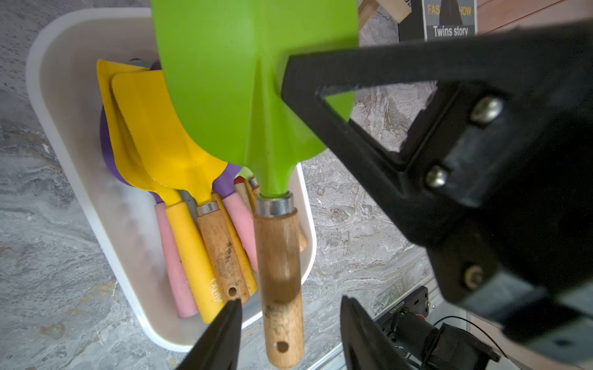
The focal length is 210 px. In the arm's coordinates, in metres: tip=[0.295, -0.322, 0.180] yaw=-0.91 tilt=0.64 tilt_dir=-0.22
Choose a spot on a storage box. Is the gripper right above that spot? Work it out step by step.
Storage box: at (64, 39)
Spot straight below the gripper: (287, 302)
Offset right in the picture ~ -0.098 m
Offset up in the picture ~ 0.130 m
Picture right, in the arm's axes = (cos(yaw), sin(yaw)) = (cos(-0.91), sin(-0.91)) = (0.614, -0.790)
Picture up, in the arm's axes = (-sin(yaw), cos(yaw)) = (0.790, 0.614)
Move = offset right * picture right + offset up * picture up = -0.098 * (0.614, -0.790) + 0.130 * (0.790, 0.614) = (0.043, 0.157) m
Target = tip + move = (0.295, -0.322) + (0.043, 0.157) = (0.338, -0.165) m
Distance to move = sqrt(0.043**2 + 0.157**2) = 0.163 m
Lined up (within 0.02 m)? 0.163 >= 0.02, so no
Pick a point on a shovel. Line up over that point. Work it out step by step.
Shovel: at (244, 90)
Spot straight below the gripper: (287, 302)
Offset right in the picture ~ -0.022 m
Offset up in the picture ~ 0.086 m
Picture right, in the arm's axes = (cos(yaw), sin(yaw)) = (cos(-0.91), sin(-0.91)) = (0.614, -0.790)
Picture up, in the arm's axes = (-sin(yaw), cos(yaw)) = (0.790, 0.614)
Move = offset right * picture right + offset up * picture up = -0.022 * (0.614, -0.790) + 0.086 * (0.790, 0.614) = (0.054, 0.070) m
Target = tip + move = (0.295, -0.322) + (0.054, 0.070) = (0.349, -0.252) m
Distance to move = sqrt(0.054**2 + 0.070**2) = 0.088 m
Lined up before the move (within 0.02 m)? 0.088 >= 0.02, so no
